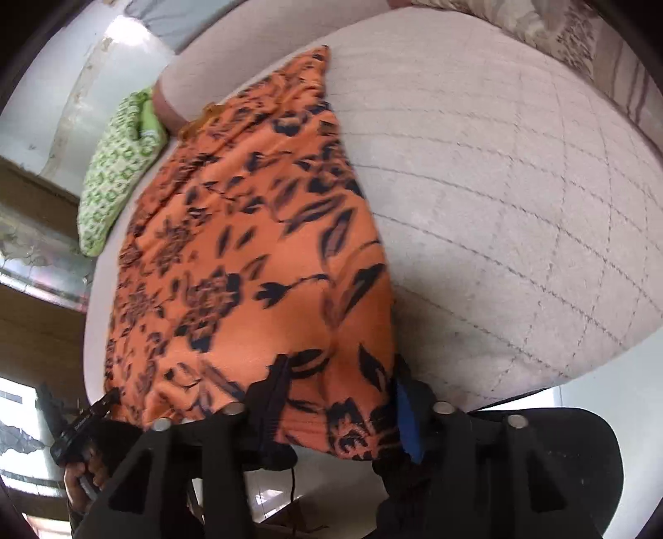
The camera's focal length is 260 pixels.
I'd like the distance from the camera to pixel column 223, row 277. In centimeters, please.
Roughly 18.5 centimeters from the viewpoint.
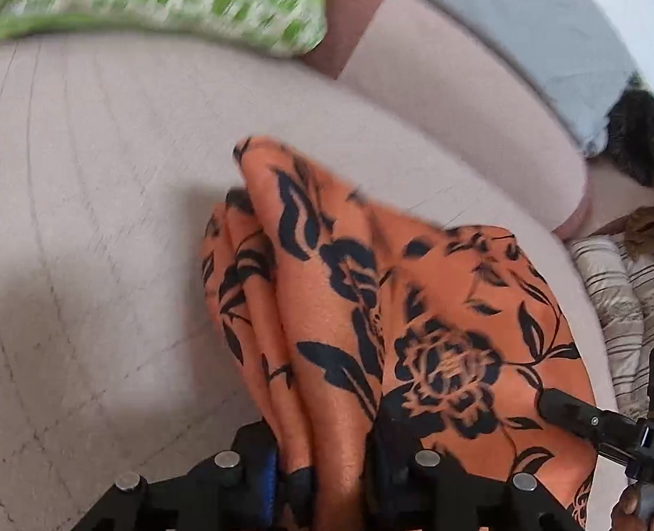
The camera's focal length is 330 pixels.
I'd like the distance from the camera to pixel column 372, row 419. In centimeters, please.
Roughly 9.0 centimeters from the viewpoint.
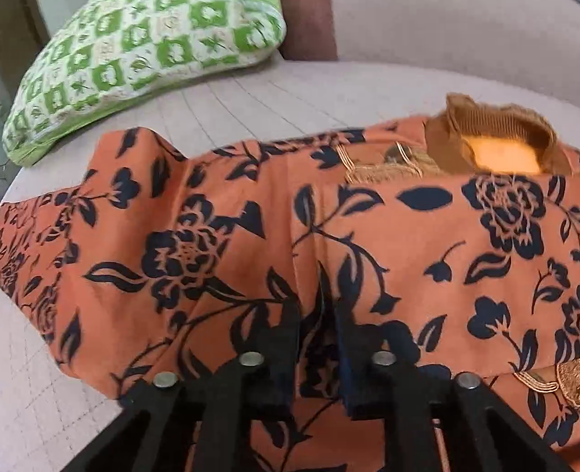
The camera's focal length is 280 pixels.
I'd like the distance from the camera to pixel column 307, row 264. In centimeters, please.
Roughly 15.5 centimeters from the viewpoint.
